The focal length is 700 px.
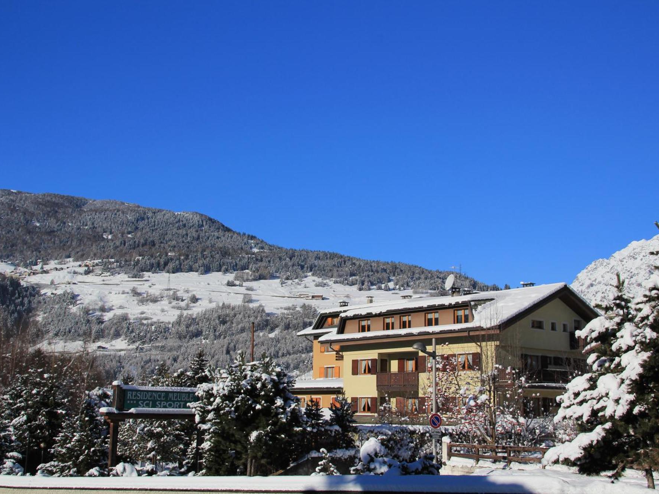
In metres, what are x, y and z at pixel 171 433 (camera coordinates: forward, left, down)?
(38.00, 8.47, 10.04)

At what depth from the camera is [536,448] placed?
23.4 m

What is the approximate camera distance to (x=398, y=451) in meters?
23.5

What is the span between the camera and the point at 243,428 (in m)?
20.2

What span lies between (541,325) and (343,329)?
13.9 metres

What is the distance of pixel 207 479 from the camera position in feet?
48.6

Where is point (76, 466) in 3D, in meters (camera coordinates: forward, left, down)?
(25.80, 9.19, 8.01)

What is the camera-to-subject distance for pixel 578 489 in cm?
1120

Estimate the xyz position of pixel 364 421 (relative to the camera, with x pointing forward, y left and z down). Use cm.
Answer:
(4437, -223, 1106)

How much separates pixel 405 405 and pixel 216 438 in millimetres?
25859

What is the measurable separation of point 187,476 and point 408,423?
24.5m

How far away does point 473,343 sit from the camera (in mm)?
41295

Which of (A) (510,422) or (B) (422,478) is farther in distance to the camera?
(A) (510,422)

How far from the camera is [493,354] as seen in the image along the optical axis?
38.0 meters

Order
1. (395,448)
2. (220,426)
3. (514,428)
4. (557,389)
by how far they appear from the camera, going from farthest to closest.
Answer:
(557,389) → (514,428) → (395,448) → (220,426)

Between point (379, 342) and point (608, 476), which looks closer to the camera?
point (608, 476)

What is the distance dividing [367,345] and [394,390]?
13.0ft

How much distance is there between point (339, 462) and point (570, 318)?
28438 mm

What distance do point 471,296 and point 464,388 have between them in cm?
1123

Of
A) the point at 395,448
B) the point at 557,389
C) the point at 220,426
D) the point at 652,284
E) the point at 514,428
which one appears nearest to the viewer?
the point at 652,284

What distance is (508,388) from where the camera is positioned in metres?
35.3

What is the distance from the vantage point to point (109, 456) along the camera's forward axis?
21.7m

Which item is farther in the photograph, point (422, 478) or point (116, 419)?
point (116, 419)
